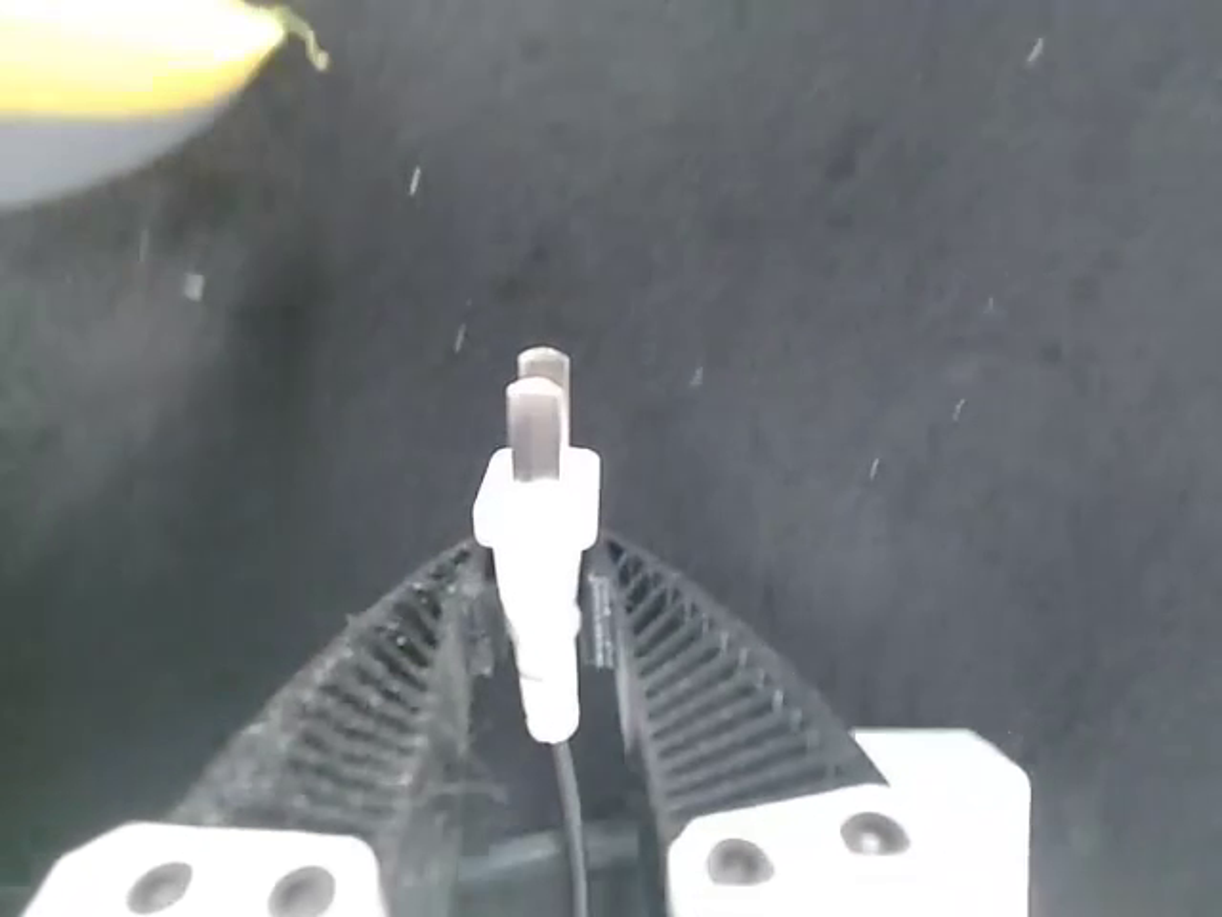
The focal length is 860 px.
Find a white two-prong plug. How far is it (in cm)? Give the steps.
Location: (539, 503)
Edges: (476, 538), (586, 550)
Size in pixels = sqrt((586 - 476)^2 + (550 - 538)^2) = 111 px
Real size ≈ 1.5 cm
Distance from the camera = focal length * real size / size in pixels = 860 * 1.5 / 111 = 11.6 cm
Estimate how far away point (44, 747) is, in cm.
14.4
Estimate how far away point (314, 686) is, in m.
0.092
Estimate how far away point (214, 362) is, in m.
0.145
